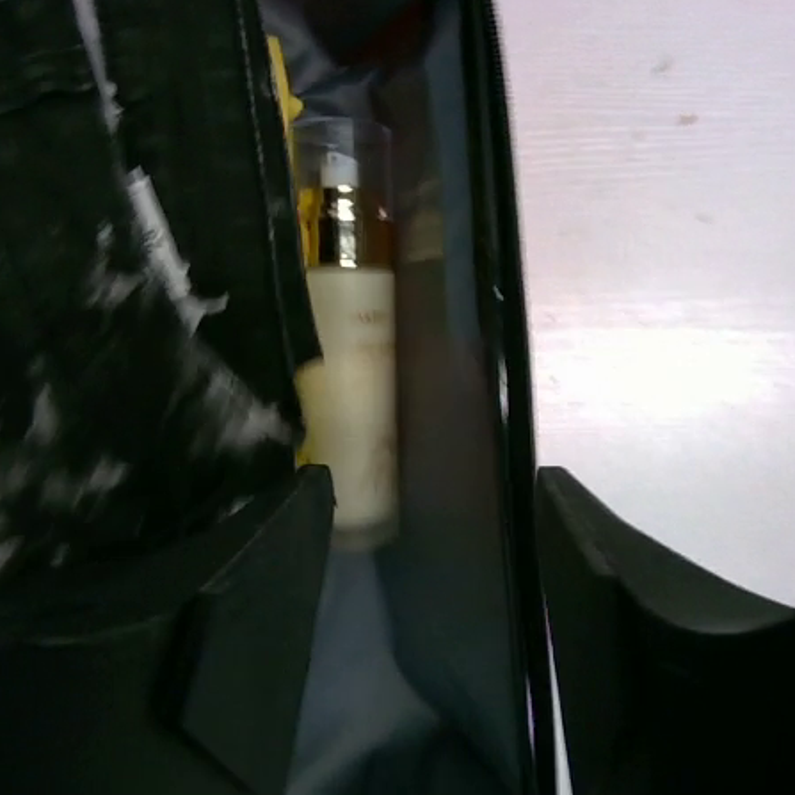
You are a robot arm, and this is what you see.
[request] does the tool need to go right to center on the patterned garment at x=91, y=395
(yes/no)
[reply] no
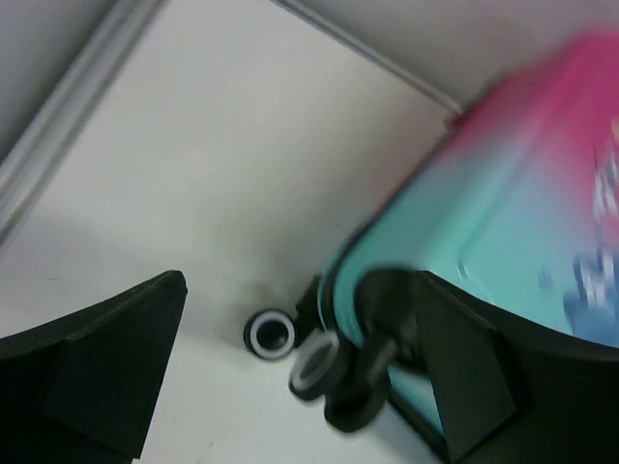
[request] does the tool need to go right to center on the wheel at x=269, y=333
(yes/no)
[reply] no
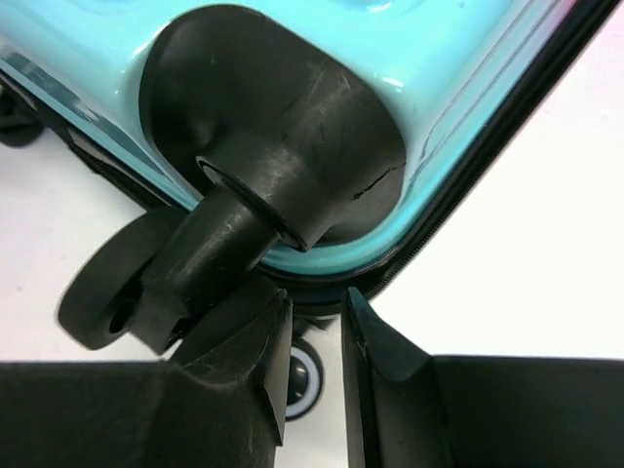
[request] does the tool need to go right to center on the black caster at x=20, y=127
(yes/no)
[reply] no
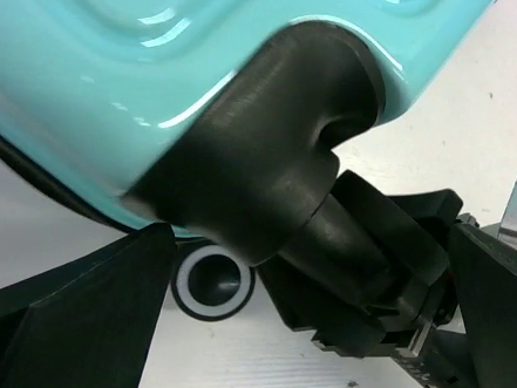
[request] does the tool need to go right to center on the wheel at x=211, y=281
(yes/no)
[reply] no
